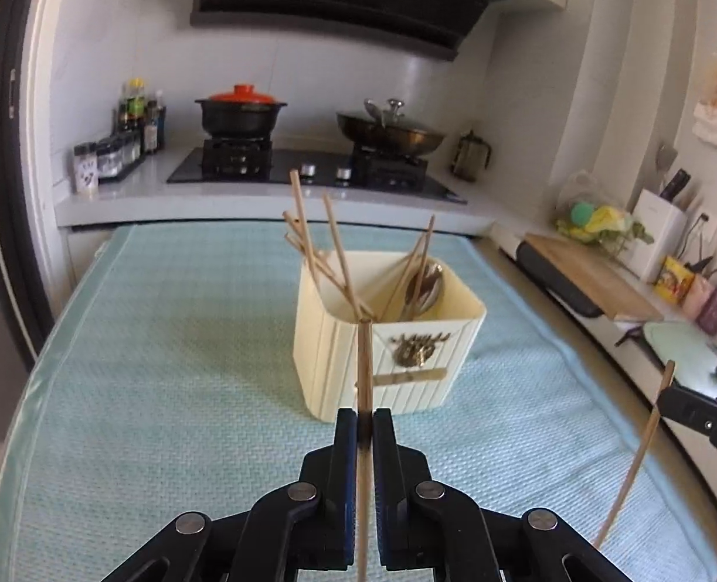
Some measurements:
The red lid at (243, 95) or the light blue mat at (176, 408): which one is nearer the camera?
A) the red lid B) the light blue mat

B) the light blue mat

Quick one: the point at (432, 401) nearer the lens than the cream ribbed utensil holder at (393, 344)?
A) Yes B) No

B) No

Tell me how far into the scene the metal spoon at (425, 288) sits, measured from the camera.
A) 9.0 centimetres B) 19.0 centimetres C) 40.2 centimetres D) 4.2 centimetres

C) 40.2 centimetres

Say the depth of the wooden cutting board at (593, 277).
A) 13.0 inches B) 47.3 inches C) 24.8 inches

C) 24.8 inches

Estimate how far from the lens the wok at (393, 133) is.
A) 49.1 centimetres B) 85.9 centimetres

B) 85.9 centimetres

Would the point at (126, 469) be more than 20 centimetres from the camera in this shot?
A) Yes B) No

A) Yes

